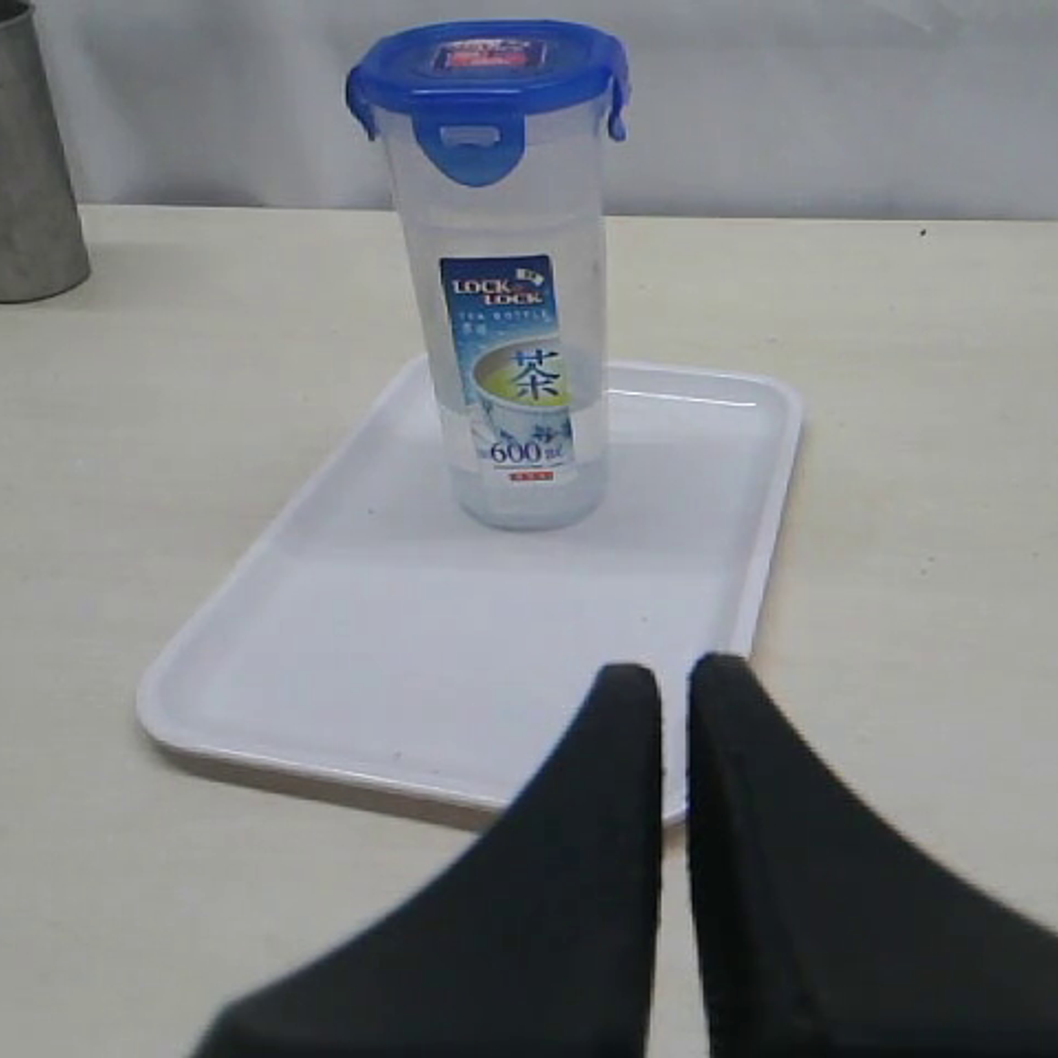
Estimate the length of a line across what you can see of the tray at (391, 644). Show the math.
True span ≈ 19.9 cm
Opposite edges: (267, 530), (758, 617)
Apparent span = √((758 - 267)² + (617 - 530)²) = 499 px
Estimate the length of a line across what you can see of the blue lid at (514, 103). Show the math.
True span ≈ 8.7 cm
Opposite edges: (349, 103), (624, 103)
Apparent span = 624 - 349 = 275 px
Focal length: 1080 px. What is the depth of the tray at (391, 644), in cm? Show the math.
Depth = focal length · true span / apparent span = 1080 · 19.9 / 499 = 43.1 cm
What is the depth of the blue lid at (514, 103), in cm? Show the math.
Depth = focal length · true span / apparent span = 1080 · 8.7 / 275 = 34.2 cm
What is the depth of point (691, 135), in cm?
70.9
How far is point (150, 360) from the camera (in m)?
0.575
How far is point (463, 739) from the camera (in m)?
0.361
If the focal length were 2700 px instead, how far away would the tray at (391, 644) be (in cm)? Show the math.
Depth = focal length · true span / apparent span = 2700 · 19.9 / 499 = 107.7 cm
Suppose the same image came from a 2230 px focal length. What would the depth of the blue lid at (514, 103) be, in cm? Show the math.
Depth = focal length · true span / apparent span = 2230 · 8.7 / 275 = 70.5 cm
